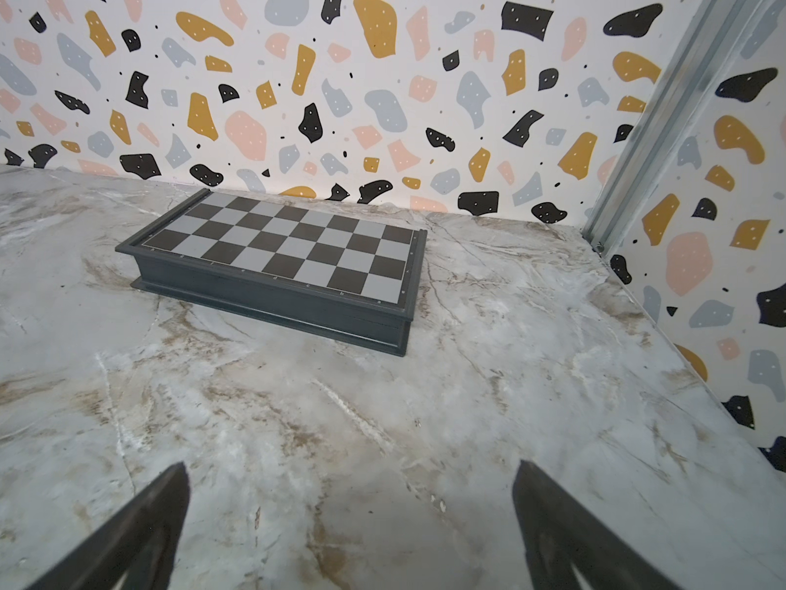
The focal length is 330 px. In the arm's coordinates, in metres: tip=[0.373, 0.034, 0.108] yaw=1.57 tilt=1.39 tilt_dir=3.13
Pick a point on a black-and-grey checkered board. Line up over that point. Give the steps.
Black-and-grey checkered board: at (282, 256)
Going straight down, the gripper lands at: (334, 586)
Offset right in the image: about -0.052 m
Offset up in the image: about 0.196 m
Image right, in the arm's axes = (cos(yaw), sin(yaw)) = (cos(1.57), sin(1.57)) = (0.001, 1.000)
Image up, in the arm's axes = (-sin(yaw), cos(yaw)) = (-1.000, 0.001)
Move = offset right * image right + offset up * image up = -0.052 * (0.001, 1.000) + 0.196 * (-1.000, 0.001) = (-0.196, -0.052) m
Target = tip + move = (0.373, 0.034) + (-0.196, -0.052) = (0.177, -0.018) m
Distance to move = sqrt((-0.196)^2 + (-0.052)^2) = 0.203 m
Lined up to begin with (within 0.02 m)? 0.203 >= 0.02, so no
